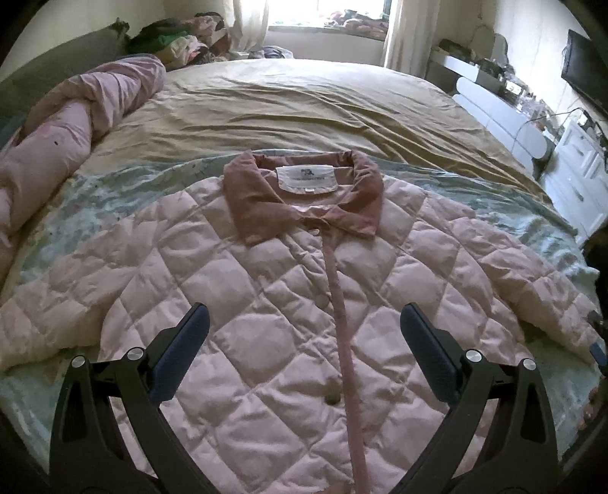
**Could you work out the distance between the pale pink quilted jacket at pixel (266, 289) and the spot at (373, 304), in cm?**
approx. 11.3 centimeters

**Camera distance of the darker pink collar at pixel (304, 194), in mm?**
approx. 333 millimeters

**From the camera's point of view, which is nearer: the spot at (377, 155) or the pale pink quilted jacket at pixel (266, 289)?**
the pale pink quilted jacket at pixel (266, 289)

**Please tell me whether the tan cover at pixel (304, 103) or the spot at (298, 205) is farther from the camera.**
the tan cover at pixel (304, 103)

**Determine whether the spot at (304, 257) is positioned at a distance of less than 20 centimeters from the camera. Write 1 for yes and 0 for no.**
0

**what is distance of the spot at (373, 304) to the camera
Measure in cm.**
approx. 23.3 centimeters

